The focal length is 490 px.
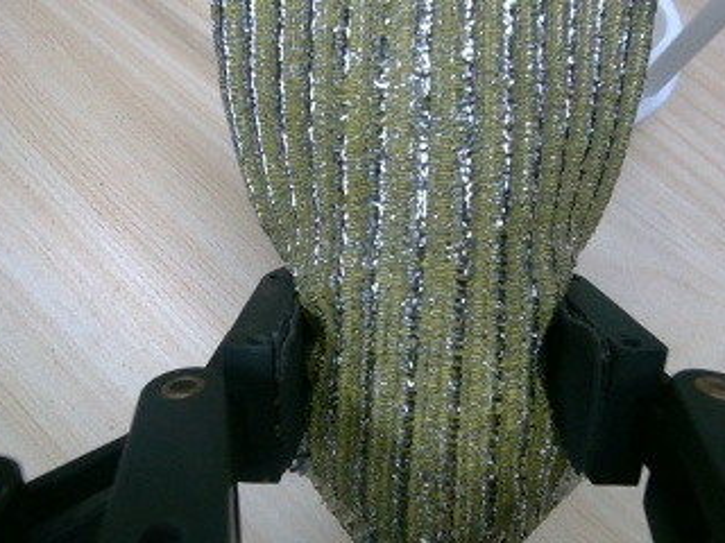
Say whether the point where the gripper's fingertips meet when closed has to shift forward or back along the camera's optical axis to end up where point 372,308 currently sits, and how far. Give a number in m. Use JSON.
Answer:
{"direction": "back", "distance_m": 0.035}

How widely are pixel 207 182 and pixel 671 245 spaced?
16.7cm

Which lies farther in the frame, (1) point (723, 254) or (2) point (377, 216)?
(1) point (723, 254)

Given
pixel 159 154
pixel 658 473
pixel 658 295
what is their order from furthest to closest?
1. pixel 159 154
2. pixel 658 295
3. pixel 658 473

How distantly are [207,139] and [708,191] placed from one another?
18.2 centimetres

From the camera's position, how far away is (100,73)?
19.3cm

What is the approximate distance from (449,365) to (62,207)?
170mm

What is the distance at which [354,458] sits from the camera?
8.3 cm

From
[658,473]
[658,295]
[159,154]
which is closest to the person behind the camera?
[658,473]

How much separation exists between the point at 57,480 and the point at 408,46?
72mm

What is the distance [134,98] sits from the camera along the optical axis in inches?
7.48

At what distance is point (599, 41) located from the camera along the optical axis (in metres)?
0.068

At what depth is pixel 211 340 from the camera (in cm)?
17.3

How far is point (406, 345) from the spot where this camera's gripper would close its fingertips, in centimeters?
3.6

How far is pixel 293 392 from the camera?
0.262ft

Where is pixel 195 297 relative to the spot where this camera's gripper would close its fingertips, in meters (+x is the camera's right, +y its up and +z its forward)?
(-0.071, -0.003, 0.064)

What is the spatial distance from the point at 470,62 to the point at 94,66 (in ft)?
0.593

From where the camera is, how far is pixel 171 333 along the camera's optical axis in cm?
17.4

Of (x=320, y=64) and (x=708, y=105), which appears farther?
(x=708, y=105)

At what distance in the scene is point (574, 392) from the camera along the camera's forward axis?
0.248ft

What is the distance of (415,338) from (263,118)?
4.2 centimetres

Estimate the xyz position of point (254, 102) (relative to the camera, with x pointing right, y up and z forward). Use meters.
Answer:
(-0.017, 0.026, 0.077)

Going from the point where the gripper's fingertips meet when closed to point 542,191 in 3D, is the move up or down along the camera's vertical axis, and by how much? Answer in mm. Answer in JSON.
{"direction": "up", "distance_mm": 18}

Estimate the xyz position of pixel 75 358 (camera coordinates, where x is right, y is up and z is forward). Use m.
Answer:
(-0.101, -0.031, 0.175)

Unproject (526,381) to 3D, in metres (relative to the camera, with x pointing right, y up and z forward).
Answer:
(0.026, -0.017, 0.077)

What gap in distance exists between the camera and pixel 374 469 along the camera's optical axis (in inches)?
3.20

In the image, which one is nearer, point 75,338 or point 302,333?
point 302,333
